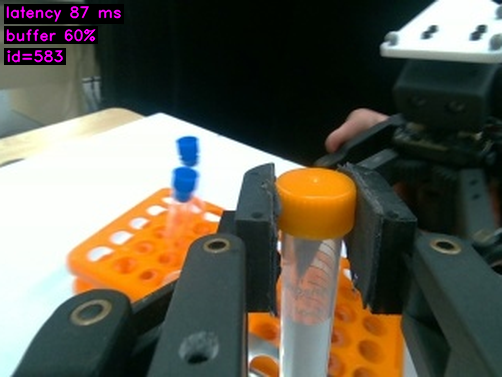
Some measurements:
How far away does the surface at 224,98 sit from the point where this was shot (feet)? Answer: 4.3 feet.
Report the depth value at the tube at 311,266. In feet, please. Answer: 0.3 feet.
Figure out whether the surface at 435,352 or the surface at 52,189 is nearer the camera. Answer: The surface at 435,352.
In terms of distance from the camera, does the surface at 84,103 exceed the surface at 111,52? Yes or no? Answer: Yes.
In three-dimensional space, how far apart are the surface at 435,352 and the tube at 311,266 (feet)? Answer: 0.1 feet.
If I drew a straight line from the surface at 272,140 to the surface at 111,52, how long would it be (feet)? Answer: 2.4 feet.
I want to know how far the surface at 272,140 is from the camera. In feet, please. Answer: 4.1 feet.
